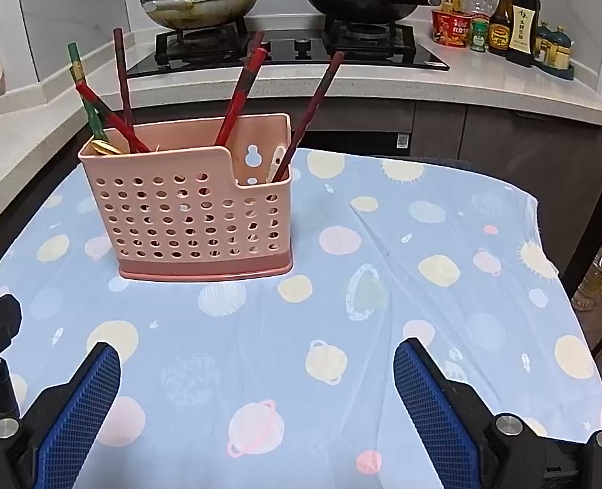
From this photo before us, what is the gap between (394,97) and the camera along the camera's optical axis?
2.364 ft

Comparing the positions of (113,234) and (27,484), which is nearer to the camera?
(27,484)

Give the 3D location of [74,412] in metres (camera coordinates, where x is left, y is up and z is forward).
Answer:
(0.050, -0.039, 0.071)

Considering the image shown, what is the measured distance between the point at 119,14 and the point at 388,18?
0.852 m

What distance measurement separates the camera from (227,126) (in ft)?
1.010

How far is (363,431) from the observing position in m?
0.263

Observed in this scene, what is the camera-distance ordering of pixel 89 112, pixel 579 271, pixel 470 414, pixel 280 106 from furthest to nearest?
pixel 579 271, pixel 280 106, pixel 89 112, pixel 470 414

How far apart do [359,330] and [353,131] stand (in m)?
0.547

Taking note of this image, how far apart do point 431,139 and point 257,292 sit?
1.963 ft

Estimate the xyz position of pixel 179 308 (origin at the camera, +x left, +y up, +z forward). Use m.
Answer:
(0.114, -0.061, 0.351)

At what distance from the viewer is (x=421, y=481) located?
0.230 meters

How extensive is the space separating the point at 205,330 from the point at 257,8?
3.733 feet

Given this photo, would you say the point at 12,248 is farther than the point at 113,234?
Yes

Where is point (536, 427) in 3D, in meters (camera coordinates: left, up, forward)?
(-0.200, -0.150, 0.253)

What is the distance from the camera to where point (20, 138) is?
0.559m

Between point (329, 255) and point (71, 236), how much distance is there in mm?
314

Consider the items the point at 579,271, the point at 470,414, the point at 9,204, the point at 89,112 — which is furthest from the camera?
the point at 579,271

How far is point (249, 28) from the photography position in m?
1.122

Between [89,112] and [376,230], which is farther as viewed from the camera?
[376,230]

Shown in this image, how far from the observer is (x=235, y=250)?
368mm

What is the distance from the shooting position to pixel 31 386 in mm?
270

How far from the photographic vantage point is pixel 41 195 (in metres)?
0.540

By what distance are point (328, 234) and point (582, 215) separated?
92.7 centimetres
